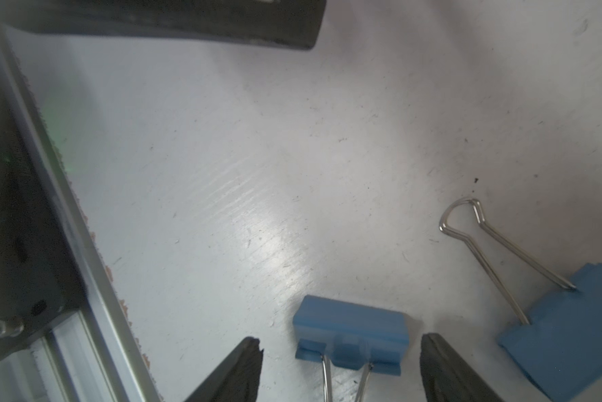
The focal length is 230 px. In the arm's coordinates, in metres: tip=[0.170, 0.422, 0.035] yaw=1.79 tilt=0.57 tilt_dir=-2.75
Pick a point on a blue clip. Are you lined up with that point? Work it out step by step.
Blue clip: at (350, 331)
Spot straight below the gripper: (336, 339)
Error right in the picture: about 0.007 m
Error up in the picture: about 0.003 m
Picture right, in the arm's axes = (cos(yaw), sin(yaw)) = (cos(1.79), sin(1.79)) = (-0.217, 0.976)
Picture up, in the arm's axes = (-sin(yaw), cos(yaw)) = (-0.976, -0.217)
Move = error right * picture right + error up * picture up = 0.007 * (-0.217, 0.976) + 0.003 * (-0.976, -0.217) = (-0.004, 0.006) m
Goal = tip + move = (0.170, 0.422) + (-0.004, 0.006) = (0.166, 0.428) m
Distance to move = sqrt((-0.004)^2 + 0.006^2) = 0.007 m
Lined up (within 0.02 m)? 0.007 < 0.02, so yes
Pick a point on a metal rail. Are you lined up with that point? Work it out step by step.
Metal rail: at (89, 275)
Spot straight below the gripper: (336, 339)
Error right in the picture: about -0.143 m
Error up in the picture: about 0.020 m
Picture right, in the arm's axes = (cos(yaw), sin(yaw)) = (cos(1.79), sin(1.79)) = (-0.217, 0.976)
Picture up, in the arm's axes = (-sin(yaw), cos(yaw)) = (-0.976, -0.217)
Move = error right * picture right + error up * picture up = -0.143 * (-0.217, 0.976) + 0.020 * (-0.976, -0.217) = (0.012, -0.144) m
Goal = tip + move = (0.170, 0.422) + (0.012, -0.144) = (0.182, 0.278) m
Distance to move = sqrt(0.012^2 + (-0.144)^2) = 0.144 m
Lined up (within 0.02 m)? 0.144 >= 0.02, so no
